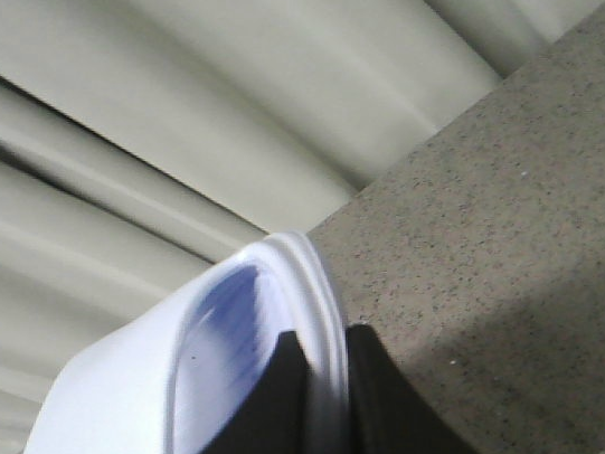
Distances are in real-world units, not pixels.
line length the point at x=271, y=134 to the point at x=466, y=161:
7in
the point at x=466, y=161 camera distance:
17in
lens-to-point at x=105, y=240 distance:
22in
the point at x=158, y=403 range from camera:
6in
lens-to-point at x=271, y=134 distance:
19in
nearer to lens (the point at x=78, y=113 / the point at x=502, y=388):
The point at x=502, y=388
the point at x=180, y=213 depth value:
21in
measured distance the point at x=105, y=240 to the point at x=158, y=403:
17in
